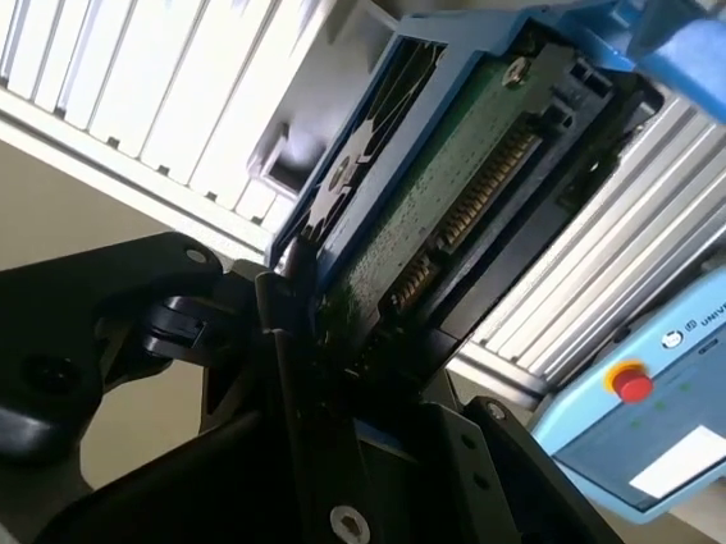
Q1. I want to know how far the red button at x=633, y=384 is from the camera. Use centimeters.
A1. 43.9

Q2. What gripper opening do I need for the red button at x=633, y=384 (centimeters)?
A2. 2.9

